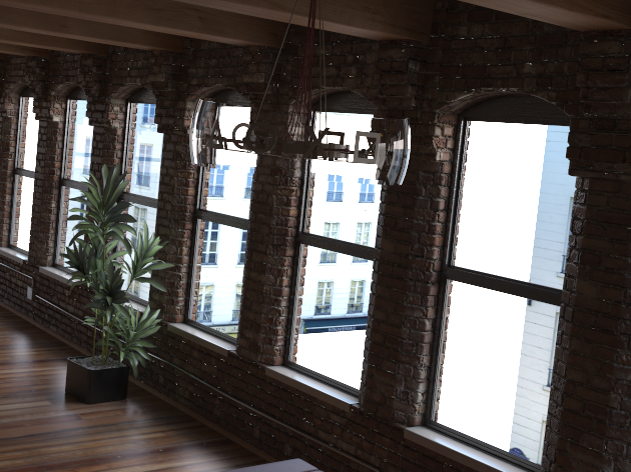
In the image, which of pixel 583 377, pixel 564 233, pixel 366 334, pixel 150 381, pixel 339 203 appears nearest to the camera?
pixel 583 377

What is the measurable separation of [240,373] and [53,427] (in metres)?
1.54

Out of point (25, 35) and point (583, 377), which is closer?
point (583, 377)

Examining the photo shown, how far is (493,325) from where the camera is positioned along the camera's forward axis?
215 inches

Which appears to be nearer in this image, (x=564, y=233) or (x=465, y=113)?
(x=564, y=233)

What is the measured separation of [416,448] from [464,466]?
0.38m

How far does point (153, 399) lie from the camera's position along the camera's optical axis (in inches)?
313

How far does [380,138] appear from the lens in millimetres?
2976

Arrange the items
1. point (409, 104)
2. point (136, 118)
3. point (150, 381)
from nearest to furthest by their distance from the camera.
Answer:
point (409, 104)
point (150, 381)
point (136, 118)

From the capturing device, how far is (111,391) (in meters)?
7.73

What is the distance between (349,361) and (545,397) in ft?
5.32

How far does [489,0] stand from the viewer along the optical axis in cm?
390

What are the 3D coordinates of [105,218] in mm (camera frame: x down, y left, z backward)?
(-148, 1801, -7509)

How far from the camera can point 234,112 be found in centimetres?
293

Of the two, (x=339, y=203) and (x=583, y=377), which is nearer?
(x=583, y=377)

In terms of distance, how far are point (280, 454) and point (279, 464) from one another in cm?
164

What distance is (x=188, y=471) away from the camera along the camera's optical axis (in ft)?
21.0

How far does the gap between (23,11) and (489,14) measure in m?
3.69

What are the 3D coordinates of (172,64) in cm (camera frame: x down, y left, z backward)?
(-152, 126, -774)

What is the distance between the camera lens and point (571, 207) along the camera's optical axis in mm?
5083

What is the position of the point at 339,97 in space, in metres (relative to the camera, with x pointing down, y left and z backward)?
(-1.02, -0.17, -6.50)

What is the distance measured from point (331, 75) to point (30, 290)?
5.55 meters

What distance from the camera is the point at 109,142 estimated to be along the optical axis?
899 centimetres
